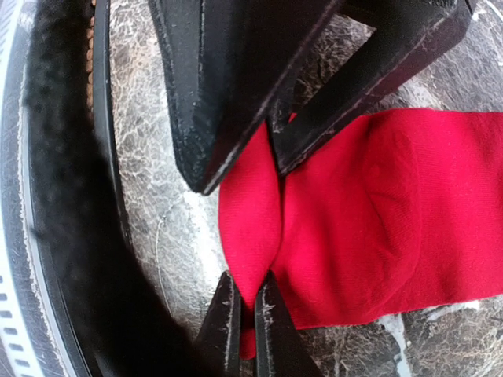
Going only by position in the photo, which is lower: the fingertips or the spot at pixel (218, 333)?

The spot at pixel (218, 333)

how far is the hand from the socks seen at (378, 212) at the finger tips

Roughly 4.9 cm

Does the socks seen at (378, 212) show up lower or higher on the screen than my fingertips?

Higher

